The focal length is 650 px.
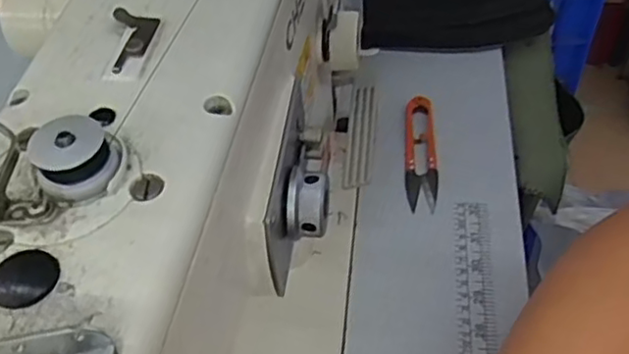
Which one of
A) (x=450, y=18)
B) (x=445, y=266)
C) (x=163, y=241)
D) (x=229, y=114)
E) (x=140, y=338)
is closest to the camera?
(x=140, y=338)

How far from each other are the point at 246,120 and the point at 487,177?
299 millimetres

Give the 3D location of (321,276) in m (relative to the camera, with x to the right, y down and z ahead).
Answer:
(0.005, 0.071, 0.462)

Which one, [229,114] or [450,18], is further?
[450,18]

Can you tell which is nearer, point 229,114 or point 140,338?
point 140,338

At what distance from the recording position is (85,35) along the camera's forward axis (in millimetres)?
287

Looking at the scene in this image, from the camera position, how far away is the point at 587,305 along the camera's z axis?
1.020ft

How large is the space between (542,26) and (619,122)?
108.9 cm

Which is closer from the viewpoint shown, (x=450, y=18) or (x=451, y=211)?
(x=451, y=211)

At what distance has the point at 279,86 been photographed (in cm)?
34.3

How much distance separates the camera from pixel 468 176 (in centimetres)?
52.2

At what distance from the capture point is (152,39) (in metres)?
0.286

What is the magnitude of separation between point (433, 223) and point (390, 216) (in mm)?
34

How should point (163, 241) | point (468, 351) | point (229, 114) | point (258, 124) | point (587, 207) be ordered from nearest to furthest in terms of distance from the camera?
point (163, 241) → point (229, 114) → point (258, 124) → point (468, 351) → point (587, 207)

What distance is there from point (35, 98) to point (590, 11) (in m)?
0.662

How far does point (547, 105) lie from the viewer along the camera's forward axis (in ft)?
2.002

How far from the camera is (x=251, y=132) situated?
11.47 inches

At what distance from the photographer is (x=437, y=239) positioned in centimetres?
48.1

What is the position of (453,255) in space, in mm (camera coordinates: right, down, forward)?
(102, 57, 471)

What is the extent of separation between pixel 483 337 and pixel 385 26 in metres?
0.314

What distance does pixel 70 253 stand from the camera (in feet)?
0.702

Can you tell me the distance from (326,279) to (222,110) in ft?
0.752

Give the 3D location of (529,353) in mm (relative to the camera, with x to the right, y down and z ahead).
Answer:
(103, 85, 307)
